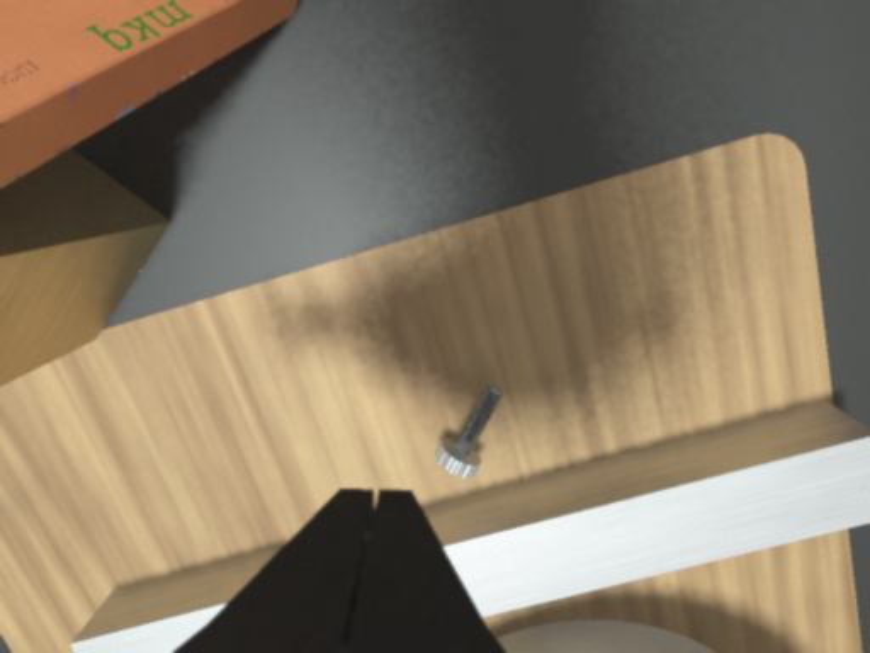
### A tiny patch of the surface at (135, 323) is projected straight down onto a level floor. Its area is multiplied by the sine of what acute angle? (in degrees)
84 degrees

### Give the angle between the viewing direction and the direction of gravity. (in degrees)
16 degrees

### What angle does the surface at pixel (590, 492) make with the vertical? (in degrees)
0 degrees

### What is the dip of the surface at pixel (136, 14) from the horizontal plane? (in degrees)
53 degrees

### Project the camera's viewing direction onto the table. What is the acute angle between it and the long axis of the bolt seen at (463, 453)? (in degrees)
20 degrees

